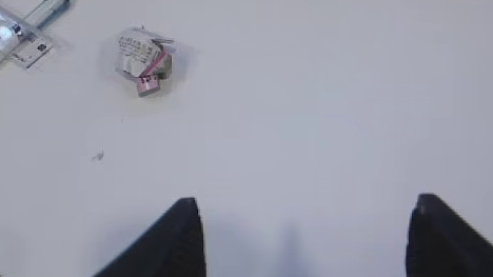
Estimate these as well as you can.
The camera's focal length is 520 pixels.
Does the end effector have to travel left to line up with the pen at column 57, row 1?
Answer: yes
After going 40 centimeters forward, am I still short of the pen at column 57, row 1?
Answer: no
